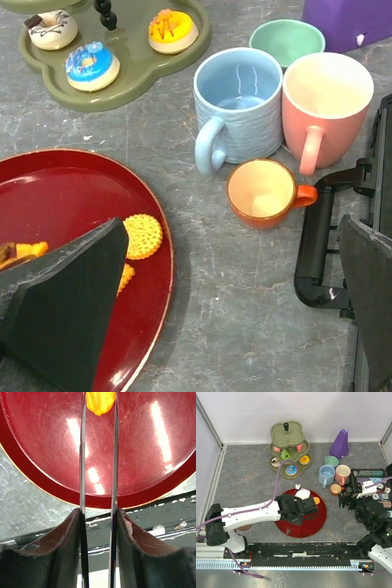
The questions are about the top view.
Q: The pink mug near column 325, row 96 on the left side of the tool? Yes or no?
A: No.
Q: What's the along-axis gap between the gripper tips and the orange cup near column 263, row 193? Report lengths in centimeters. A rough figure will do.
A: 13 centimeters.
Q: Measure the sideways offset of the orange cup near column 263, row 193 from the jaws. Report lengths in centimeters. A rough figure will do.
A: Right 3 centimeters.
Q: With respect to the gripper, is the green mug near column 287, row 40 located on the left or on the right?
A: Right.
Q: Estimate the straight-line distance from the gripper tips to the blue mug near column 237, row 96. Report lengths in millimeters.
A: 313 millimeters.
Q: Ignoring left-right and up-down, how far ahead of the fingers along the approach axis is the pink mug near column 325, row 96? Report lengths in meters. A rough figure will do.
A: 0.22 meters.
